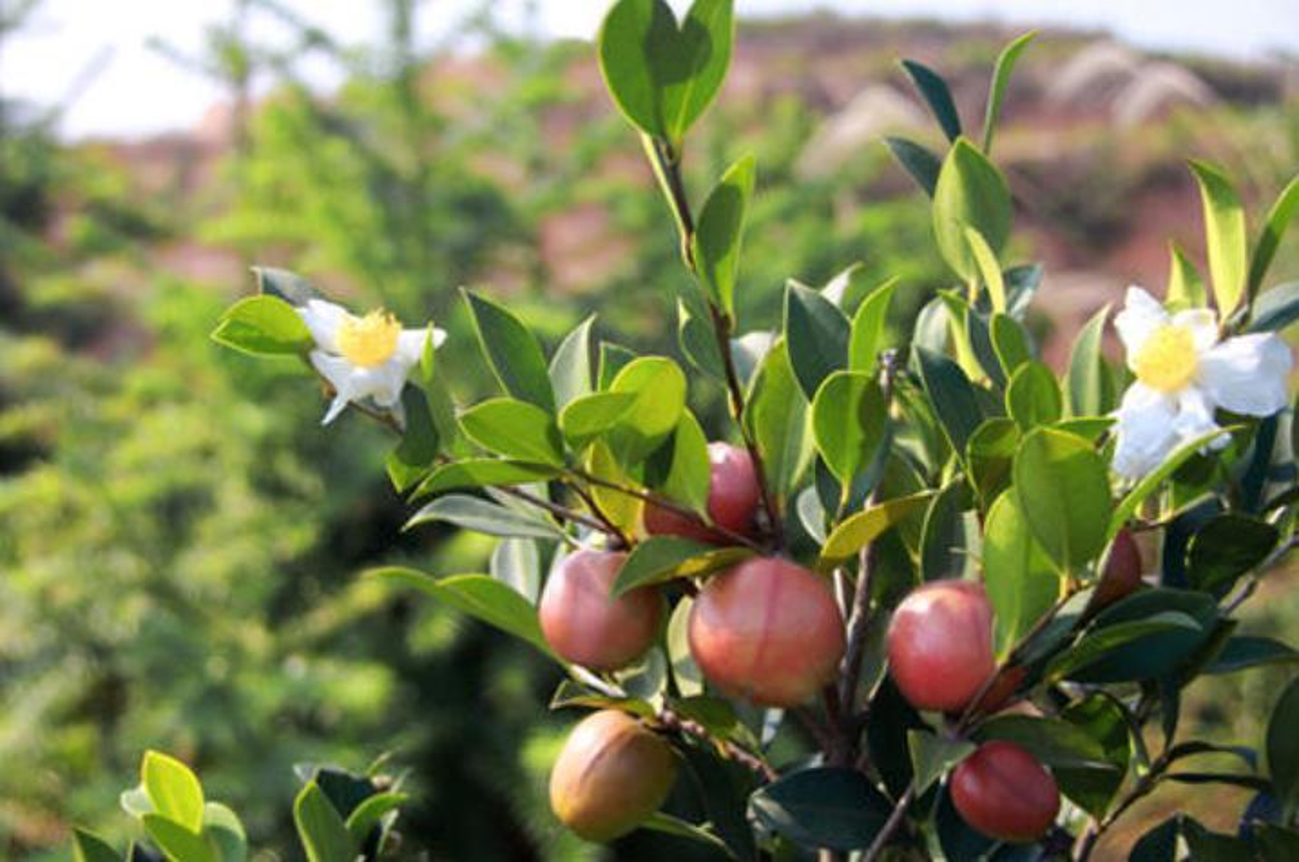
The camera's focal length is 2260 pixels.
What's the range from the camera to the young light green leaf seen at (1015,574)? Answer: 56 cm
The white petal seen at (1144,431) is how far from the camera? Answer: 56 cm
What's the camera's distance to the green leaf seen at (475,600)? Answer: 63 cm
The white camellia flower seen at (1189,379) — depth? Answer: 57 cm
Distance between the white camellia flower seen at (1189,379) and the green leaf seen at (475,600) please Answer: 20 cm
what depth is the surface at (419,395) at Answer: 59 cm
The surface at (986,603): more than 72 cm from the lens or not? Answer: nope
